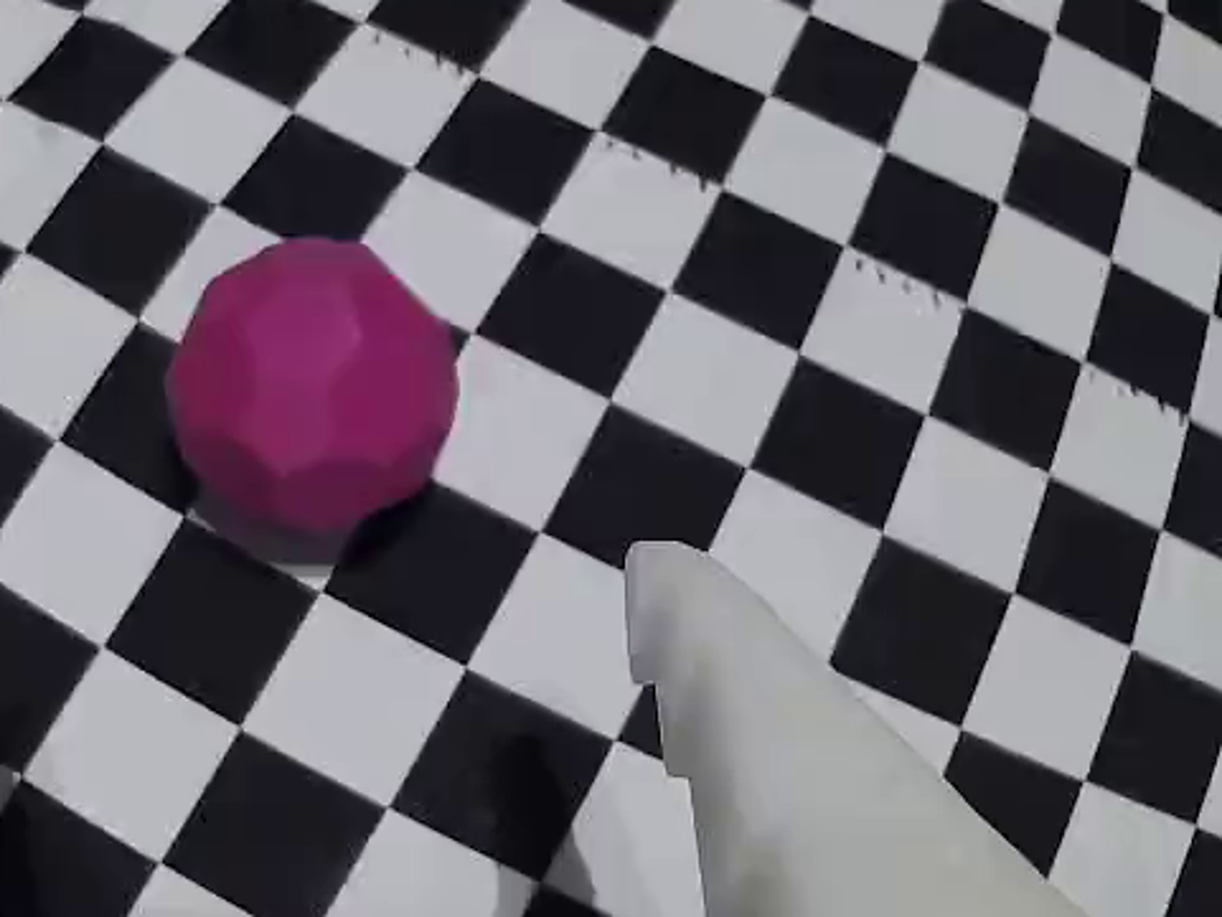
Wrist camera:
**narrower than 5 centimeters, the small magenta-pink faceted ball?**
yes

